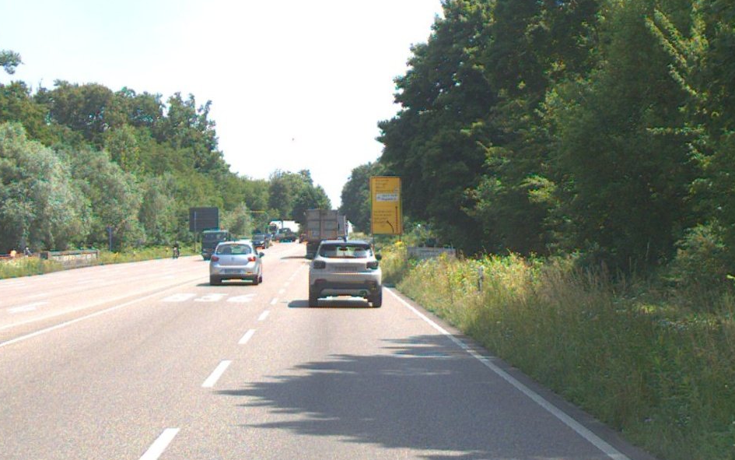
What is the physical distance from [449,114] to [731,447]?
234ft

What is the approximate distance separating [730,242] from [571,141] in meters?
8.95

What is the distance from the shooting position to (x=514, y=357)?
16477mm

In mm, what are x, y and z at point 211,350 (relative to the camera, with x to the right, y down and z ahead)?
(-2321, 1706, 18614)

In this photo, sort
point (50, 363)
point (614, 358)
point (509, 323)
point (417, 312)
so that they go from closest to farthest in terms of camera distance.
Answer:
1. point (614, 358)
2. point (50, 363)
3. point (509, 323)
4. point (417, 312)

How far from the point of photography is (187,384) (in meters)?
13.8

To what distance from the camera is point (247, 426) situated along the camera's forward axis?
35.2 feet

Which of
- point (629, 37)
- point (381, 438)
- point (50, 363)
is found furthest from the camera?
point (629, 37)

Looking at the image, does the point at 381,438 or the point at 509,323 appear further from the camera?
the point at 509,323

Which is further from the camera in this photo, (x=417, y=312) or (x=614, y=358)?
(x=417, y=312)

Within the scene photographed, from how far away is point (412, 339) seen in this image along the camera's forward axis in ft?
68.6

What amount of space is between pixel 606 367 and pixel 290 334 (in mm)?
10199

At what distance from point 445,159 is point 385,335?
57250mm

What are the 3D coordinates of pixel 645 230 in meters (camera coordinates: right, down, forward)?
(9.22, 0.04, 41.76)

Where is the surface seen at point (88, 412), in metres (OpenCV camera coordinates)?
(-2.58, 1.61, 11.57)

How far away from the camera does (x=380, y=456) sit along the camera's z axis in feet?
30.3

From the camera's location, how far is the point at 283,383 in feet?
46.0

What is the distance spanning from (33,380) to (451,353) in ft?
20.6

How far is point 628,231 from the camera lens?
4330 centimetres

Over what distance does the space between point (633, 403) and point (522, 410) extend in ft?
5.88

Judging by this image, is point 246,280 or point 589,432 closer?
point 589,432

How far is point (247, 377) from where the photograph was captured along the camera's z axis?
14841 millimetres

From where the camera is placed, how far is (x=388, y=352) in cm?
1849
